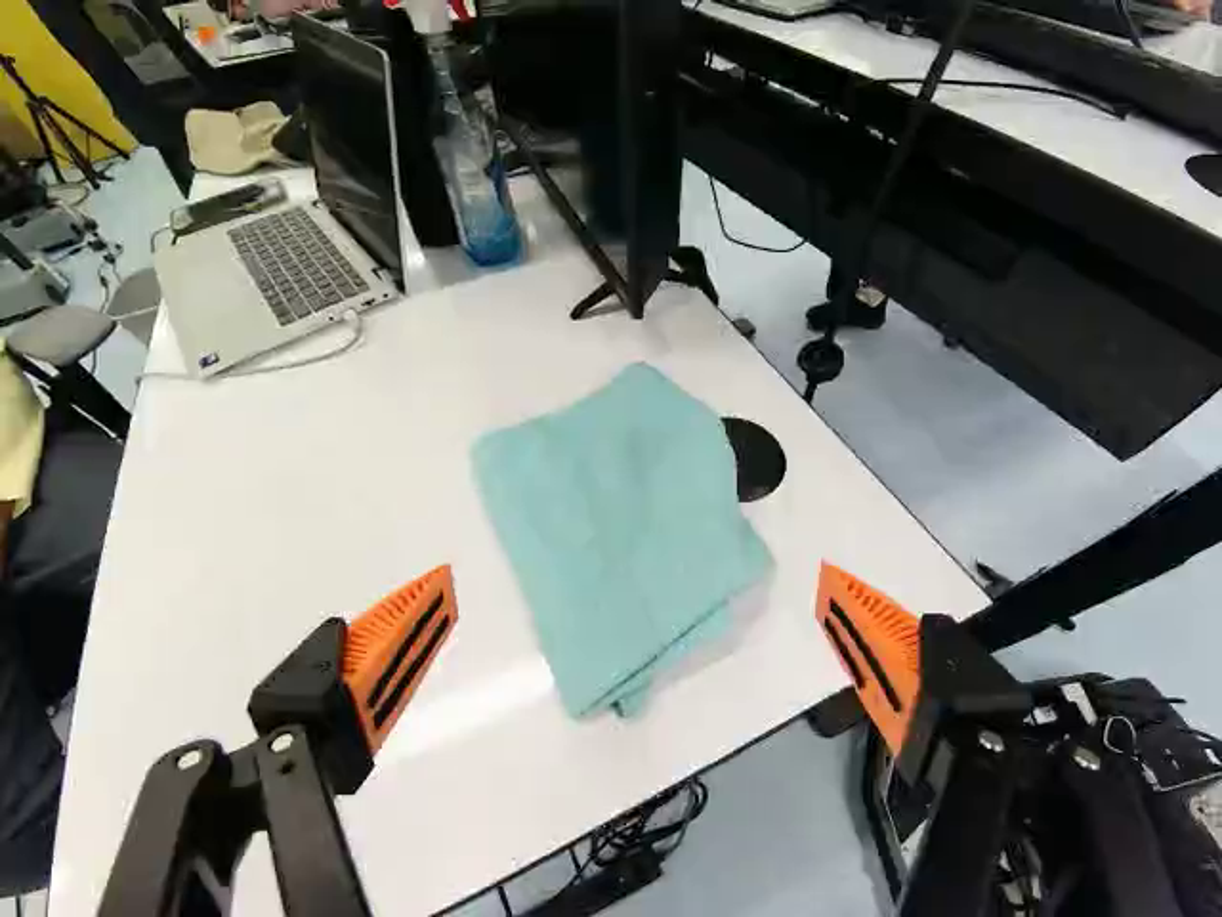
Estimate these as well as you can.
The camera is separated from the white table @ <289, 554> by 34.4cm.
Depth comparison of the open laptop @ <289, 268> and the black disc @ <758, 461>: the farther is the open laptop.
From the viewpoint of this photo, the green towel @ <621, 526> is 33.6cm away.
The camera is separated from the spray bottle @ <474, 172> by 48.7cm.
